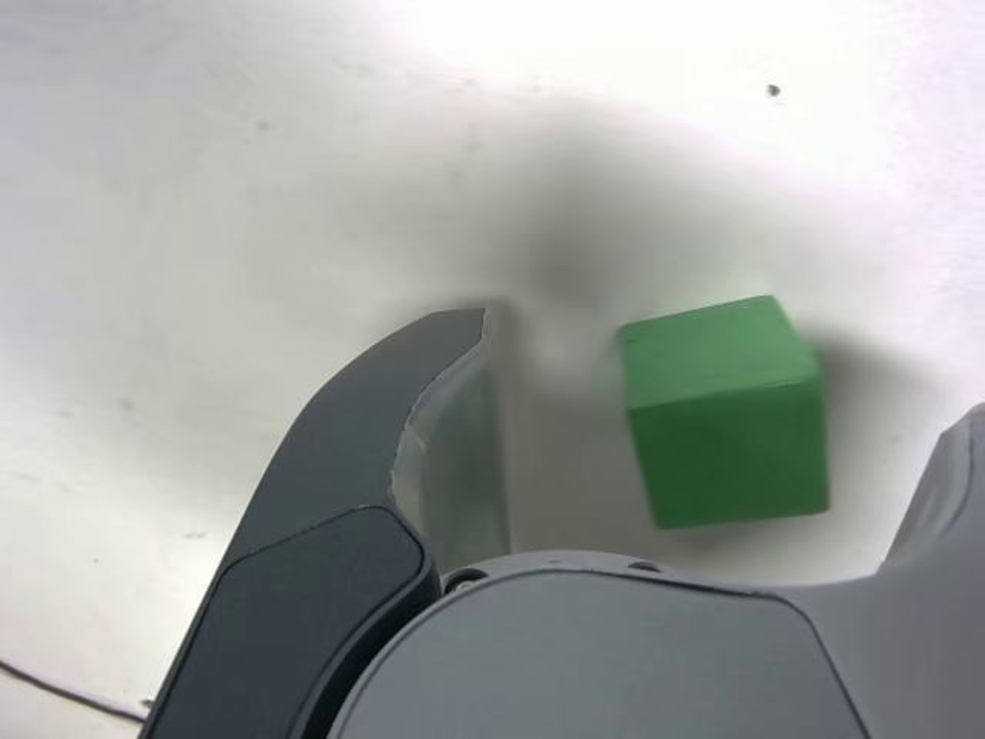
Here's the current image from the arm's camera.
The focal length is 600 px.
How much jaw opening does the green cube require? The green cube: about 3.9 cm.
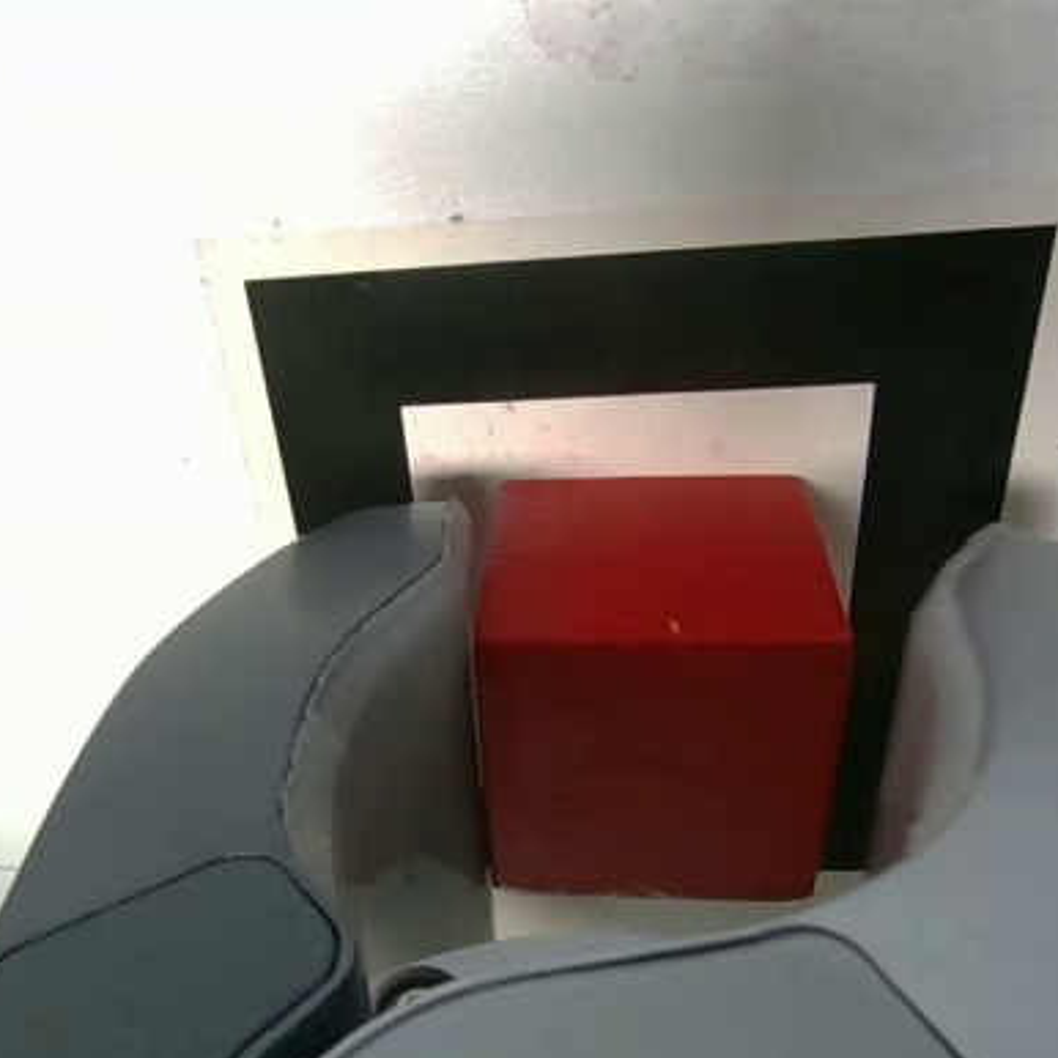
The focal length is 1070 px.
How much jaw opening does the red cube require? The red cube: about 4.0 cm.
